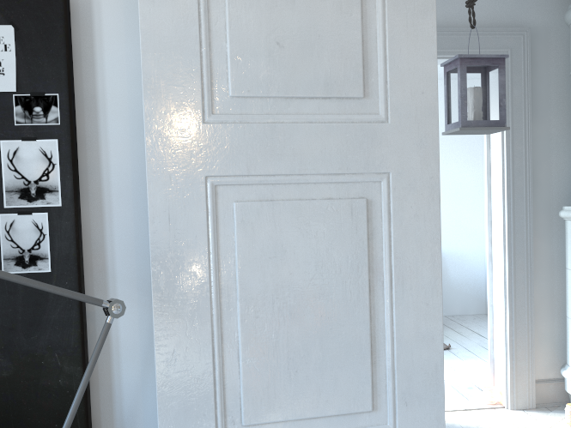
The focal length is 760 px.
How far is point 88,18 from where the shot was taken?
69.9 inches

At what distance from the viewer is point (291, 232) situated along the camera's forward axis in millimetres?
1683

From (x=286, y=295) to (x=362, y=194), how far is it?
0.95ft

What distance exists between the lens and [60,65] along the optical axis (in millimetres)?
1717

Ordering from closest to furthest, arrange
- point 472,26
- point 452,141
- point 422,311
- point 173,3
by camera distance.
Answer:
point 173,3, point 422,311, point 472,26, point 452,141

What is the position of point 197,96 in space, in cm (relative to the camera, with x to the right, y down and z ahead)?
(-18, -25, 164)

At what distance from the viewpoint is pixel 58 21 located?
1.72m

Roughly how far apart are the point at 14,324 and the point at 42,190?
30 centimetres

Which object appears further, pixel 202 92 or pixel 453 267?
pixel 453 267

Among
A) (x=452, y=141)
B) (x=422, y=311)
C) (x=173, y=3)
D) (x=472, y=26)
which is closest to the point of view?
(x=173, y=3)

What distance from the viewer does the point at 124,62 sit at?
5.85ft

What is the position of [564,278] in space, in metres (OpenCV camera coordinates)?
(1.87, 0.43, 4.99)

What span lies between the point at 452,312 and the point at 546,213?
420cm

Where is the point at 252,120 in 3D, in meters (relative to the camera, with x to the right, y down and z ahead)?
(-0.07, -0.20, 1.66)

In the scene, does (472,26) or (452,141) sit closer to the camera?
(472,26)

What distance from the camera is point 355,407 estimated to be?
1719mm

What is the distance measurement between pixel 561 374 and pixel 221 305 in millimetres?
3766

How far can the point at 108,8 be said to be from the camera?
1.78 m

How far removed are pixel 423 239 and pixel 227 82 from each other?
0.57 meters

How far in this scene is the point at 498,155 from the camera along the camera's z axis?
4997 millimetres

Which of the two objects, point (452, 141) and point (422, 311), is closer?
point (422, 311)

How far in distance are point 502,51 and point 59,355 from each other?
3935mm

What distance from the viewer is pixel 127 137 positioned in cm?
178
